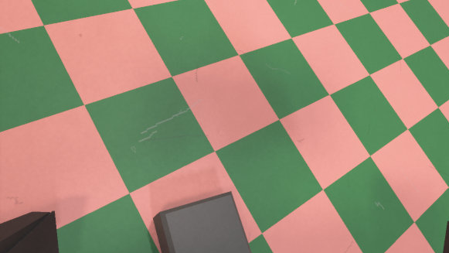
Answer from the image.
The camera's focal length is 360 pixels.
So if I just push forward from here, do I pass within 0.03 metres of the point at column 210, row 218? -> Yep.
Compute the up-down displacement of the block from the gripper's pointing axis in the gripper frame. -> The gripper's vertical error to the block, expressed in its own frame, is 0.013 metres down.
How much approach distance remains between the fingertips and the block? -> Along where the gripper points, the separation between its tips and the block is 0.016 metres.
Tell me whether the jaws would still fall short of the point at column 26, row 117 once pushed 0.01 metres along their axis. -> Yep.
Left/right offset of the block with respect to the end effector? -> I need to move sideways to line up with the block, and the move is 0.015 metres left.
